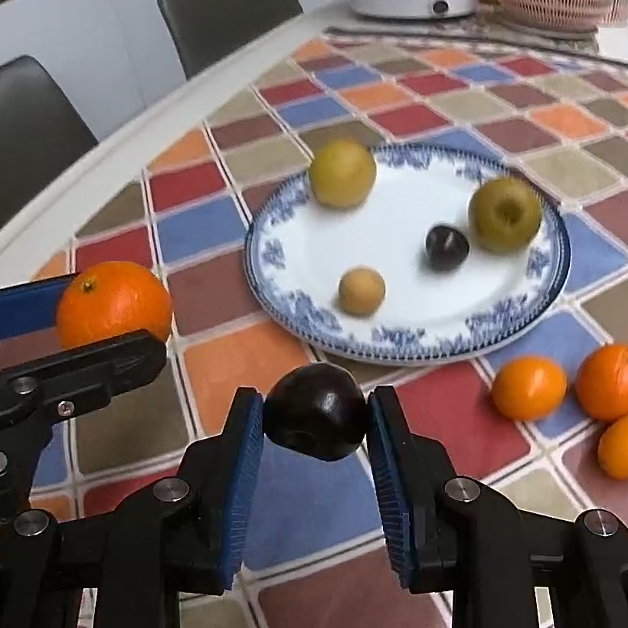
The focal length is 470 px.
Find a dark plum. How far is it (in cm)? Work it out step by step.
Location: (316, 413)
Edges: (302, 454), (335, 366)
Size in pixels = √((335 − 302)² + (454 − 366)²) = 94 px
Actual size ≈ 2.4 cm
Depth = focal length × actual size / size in pixels = 470 × 2.4 / 94 = 12.0 cm
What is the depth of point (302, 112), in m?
0.49
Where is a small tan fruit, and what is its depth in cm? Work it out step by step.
Location: (362, 291)
Edges: (361, 267), (361, 317)
Size in pixels = 317 − 267 = 50 px
Actual size ≈ 2.8 cm
Depth = focal length × actual size / size in pixels = 470 × 2.8 / 50 = 26.3 cm
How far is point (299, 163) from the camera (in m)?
0.41
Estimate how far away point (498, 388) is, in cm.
20.8
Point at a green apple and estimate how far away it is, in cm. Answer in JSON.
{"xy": [504, 214], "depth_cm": 27.0}
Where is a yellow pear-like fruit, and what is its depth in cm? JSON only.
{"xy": [343, 172], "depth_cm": 32.1}
